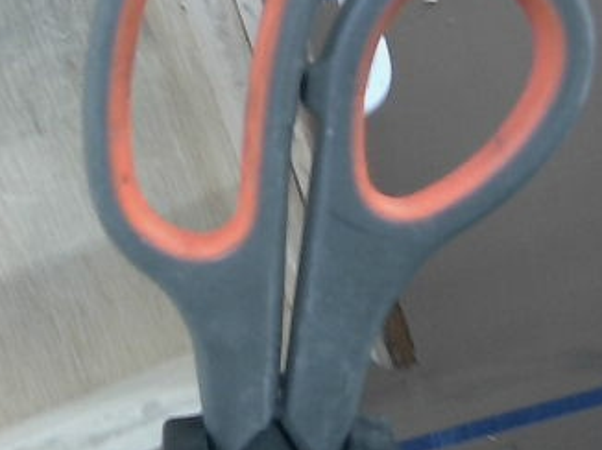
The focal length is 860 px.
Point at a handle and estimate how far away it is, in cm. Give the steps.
Location: (220, 273)
Opposite edges: (85, 119), (288, 145)
Apparent size = √((288 - 85)² + (145 - 119)²) = 205 px
Physical size ≈ 3.4 cm
Distance from the camera = focal length × physical size / apparent size = 860 × 3.4 / 205 = 14.3 cm
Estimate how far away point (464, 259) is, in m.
0.45
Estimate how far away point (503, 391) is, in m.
0.46
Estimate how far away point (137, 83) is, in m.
0.31
